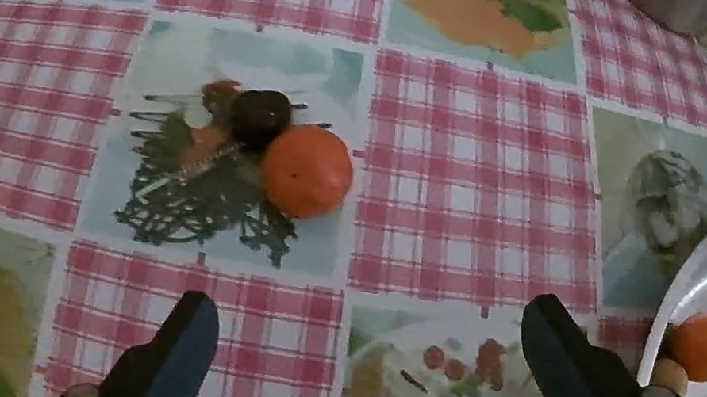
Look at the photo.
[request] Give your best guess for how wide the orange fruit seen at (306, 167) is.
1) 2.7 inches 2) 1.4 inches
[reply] 2
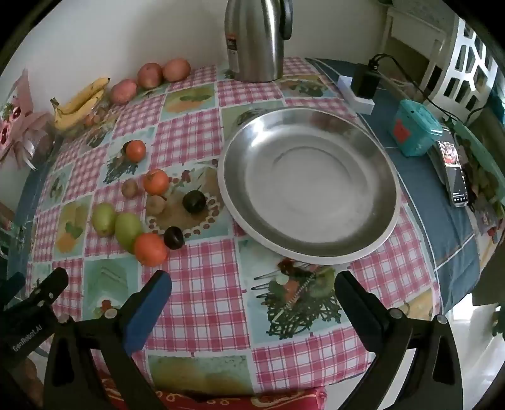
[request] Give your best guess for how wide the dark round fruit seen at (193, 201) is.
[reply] 1.1 inches
